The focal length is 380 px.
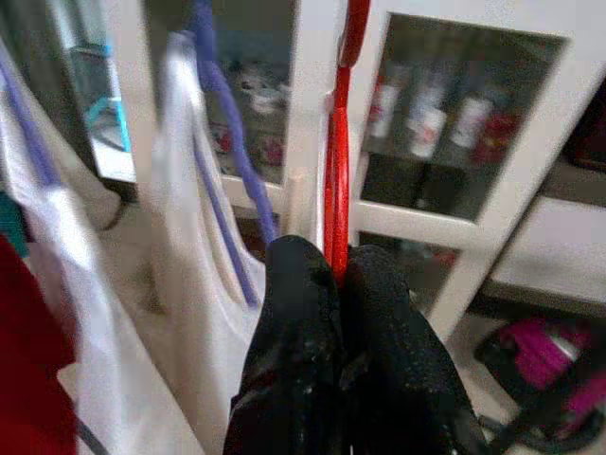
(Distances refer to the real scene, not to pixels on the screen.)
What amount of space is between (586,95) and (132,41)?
668 millimetres

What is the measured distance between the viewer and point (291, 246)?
8.6 cm

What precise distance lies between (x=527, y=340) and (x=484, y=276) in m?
0.260

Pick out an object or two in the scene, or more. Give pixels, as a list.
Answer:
- red hanger [337, 142]

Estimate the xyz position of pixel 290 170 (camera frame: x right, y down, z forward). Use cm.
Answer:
(-2.5, -9.4, 71.3)

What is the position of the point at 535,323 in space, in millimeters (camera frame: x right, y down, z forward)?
(547, 242, 909)

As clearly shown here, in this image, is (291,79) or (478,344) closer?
(291,79)

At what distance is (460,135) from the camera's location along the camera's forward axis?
2.172 feet

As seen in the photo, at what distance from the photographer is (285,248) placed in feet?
0.280

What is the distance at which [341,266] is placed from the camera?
0.086 metres

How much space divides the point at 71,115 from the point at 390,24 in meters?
0.856

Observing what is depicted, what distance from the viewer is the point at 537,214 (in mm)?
673

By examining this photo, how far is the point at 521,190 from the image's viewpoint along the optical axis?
64.5 centimetres

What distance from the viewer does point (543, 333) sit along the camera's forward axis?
0.884 meters

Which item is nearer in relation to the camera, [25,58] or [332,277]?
[332,277]

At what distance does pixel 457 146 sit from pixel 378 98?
0.164 metres

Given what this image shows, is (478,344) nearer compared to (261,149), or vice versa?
(261,149)

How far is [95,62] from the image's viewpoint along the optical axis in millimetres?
1031
